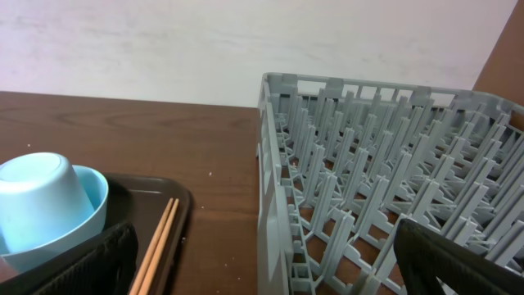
In the end effector's frame, the wooden chopstick seen at [142, 270]'s up/down displacement from the approach line is 135 millimeters down.
The distance separating the small light-blue bowl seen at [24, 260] from the fingertips is 225 millimeters.
The approach-axis offset between the TCP and the wooden chopstick seen at [142, 270] is 103 millimeters.
The left-right offset of the wooden chopstick seen at [142, 270] with respect to the end effector is 109 millimeters left.
The brown serving tray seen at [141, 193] is positioned to the gripper's left.
Counting only the direction the gripper points, the brown serving tray is ahead of the jaw tips by 213 millimeters.
